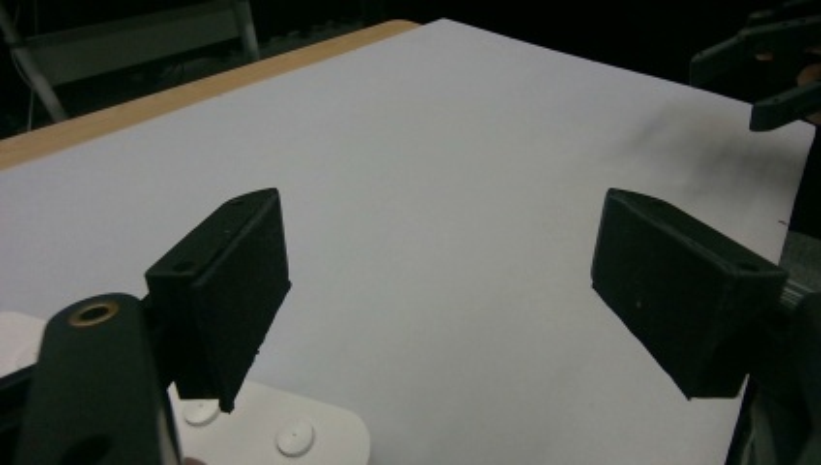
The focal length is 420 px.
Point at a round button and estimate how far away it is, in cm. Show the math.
Pixel: (295, 438)
Opposite edges: (277, 438), (314, 438)
Size in the image = 314 − 277 = 37 px
Real size ≈ 1.5 cm
Depth = focal length × real size ÷ size in the image = 420 × 1.5 ÷ 37 = 17.0 cm
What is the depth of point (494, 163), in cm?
37.8
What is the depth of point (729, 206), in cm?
34.3
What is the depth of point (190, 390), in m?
0.076
